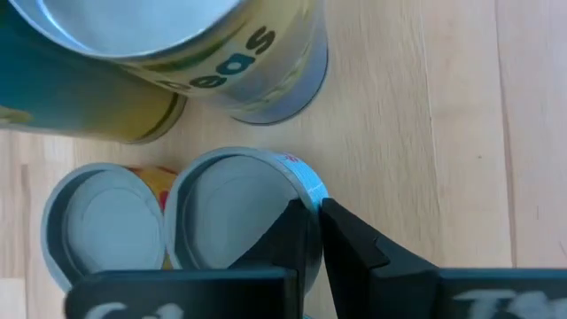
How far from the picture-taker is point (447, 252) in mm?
166

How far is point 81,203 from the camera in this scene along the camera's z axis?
0.129m

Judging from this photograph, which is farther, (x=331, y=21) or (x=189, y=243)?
(x=331, y=21)

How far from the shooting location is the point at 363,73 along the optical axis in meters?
0.172

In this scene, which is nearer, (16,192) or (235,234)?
(235,234)

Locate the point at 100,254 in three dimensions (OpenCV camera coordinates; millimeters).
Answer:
(-83, 41, 127)

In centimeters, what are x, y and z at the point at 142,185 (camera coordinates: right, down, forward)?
(-6.1, 1.0, 12.2)

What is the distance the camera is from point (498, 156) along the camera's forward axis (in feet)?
0.526

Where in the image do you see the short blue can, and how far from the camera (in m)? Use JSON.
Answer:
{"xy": [231, 213], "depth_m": 0.117}

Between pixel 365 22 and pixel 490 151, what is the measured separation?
0.104 m

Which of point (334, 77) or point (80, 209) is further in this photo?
point (334, 77)

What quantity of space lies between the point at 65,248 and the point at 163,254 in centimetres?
5.1

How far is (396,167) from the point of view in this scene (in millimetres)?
170

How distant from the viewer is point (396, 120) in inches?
6.65

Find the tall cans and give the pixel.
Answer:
[177,53]

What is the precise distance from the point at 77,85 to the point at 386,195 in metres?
0.158

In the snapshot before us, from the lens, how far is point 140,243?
0.403ft

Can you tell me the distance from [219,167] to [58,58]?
2.46 inches

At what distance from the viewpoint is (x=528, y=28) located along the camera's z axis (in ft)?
0.512
